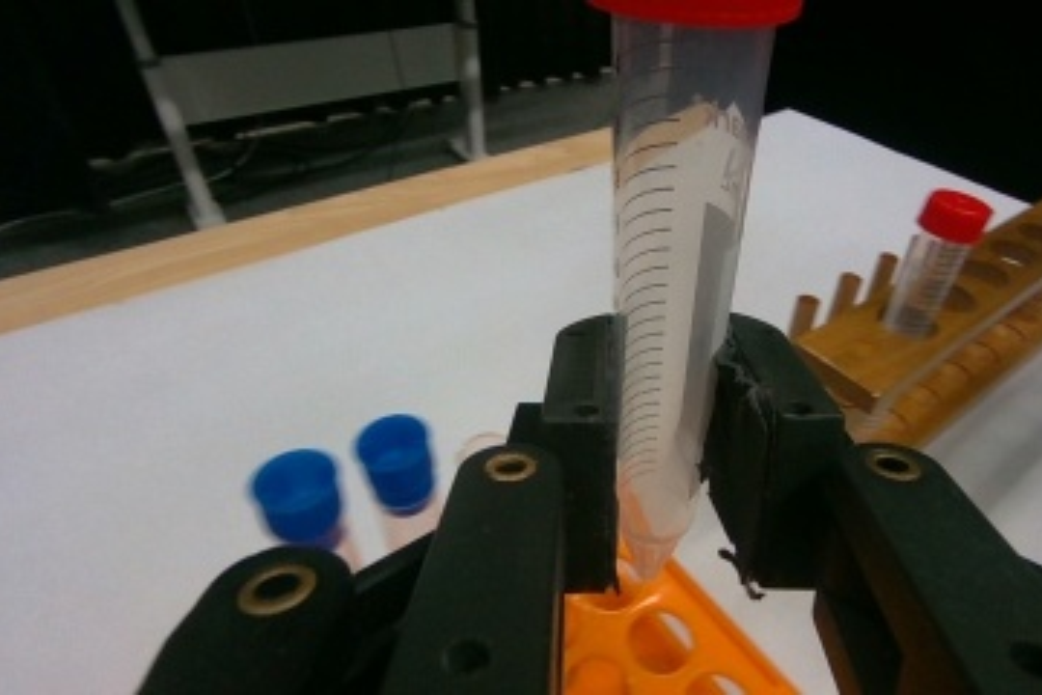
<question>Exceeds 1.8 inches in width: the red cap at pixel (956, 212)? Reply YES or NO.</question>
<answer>NO.</answer>
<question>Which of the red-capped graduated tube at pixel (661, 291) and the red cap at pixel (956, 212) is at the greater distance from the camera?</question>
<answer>The red cap.</answer>
